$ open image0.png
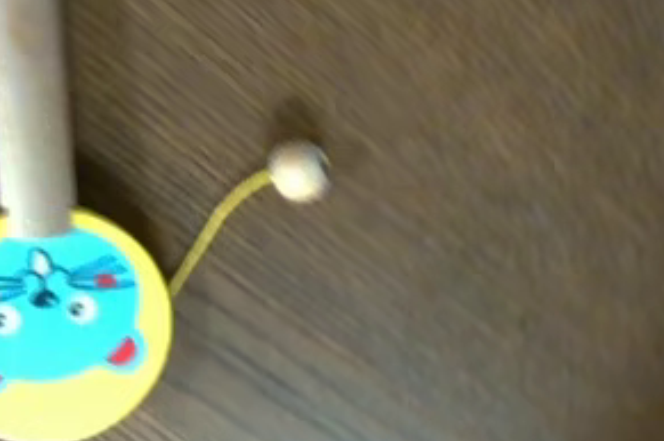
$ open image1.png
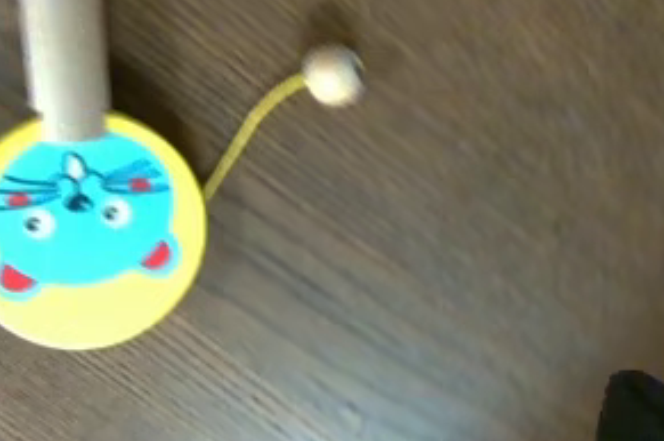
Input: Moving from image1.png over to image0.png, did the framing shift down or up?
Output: up
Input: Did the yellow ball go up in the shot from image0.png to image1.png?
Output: yes
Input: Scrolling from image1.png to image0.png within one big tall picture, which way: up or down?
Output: up
